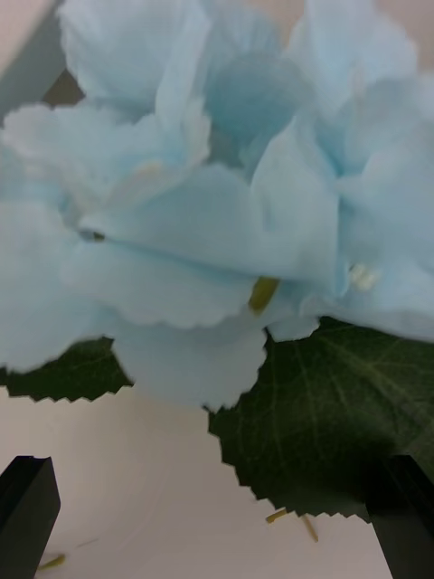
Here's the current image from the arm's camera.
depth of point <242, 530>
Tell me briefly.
Maybe 23.4 cm.

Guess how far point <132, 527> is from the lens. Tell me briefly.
22.6 cm, roughly.

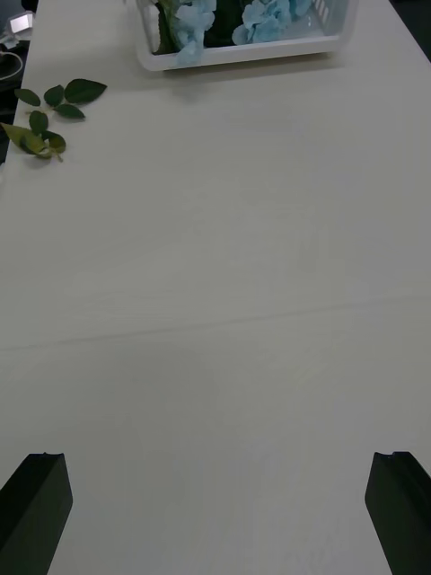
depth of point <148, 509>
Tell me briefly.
Maybe 32.7 cm.

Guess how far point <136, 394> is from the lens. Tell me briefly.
37.5 cm, roughly.

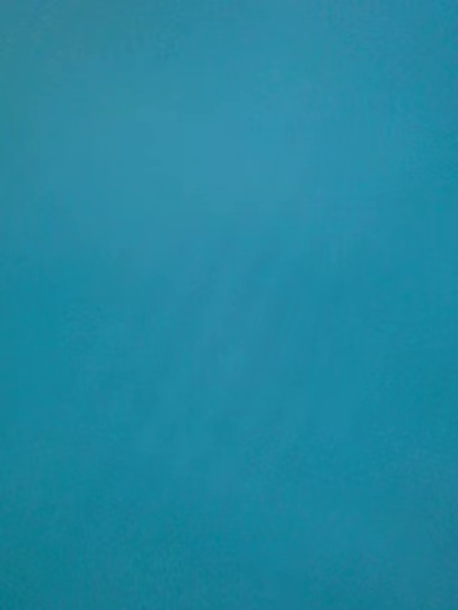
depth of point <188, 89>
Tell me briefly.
Maybe 4.5 cm.

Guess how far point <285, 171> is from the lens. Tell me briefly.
4.4 cm, roughly.

